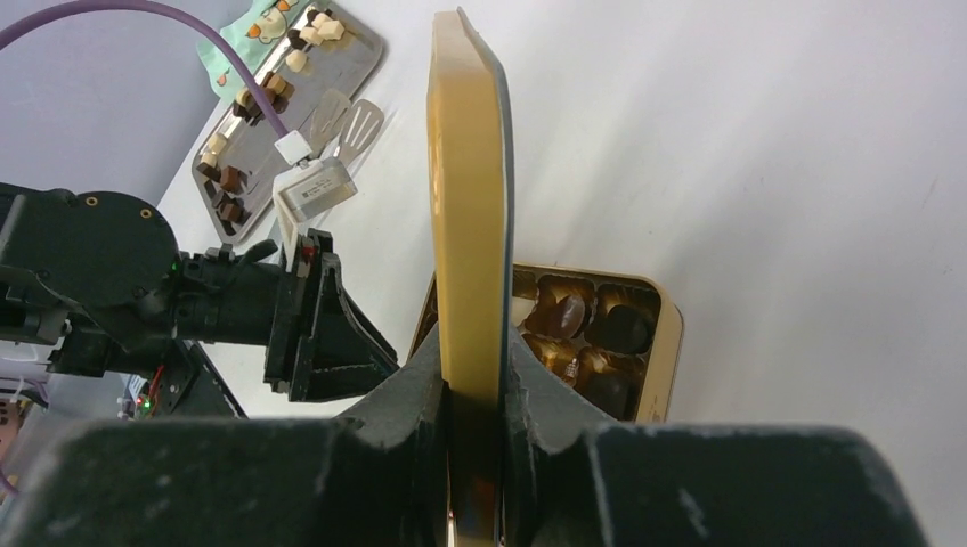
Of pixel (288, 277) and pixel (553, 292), pixel (553, 292) is lower.
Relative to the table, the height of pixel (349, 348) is 0.109 m.
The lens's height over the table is 0.349 m.
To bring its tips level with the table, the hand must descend 0.225 m.
